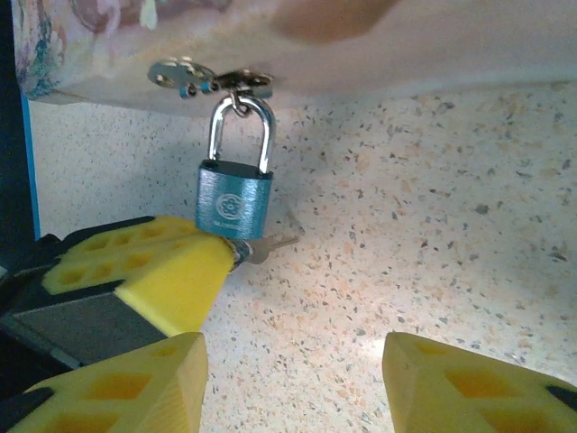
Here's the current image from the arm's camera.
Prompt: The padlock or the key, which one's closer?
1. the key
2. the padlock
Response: 2

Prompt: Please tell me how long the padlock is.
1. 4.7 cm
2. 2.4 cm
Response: 1

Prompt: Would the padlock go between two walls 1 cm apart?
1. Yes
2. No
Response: 2

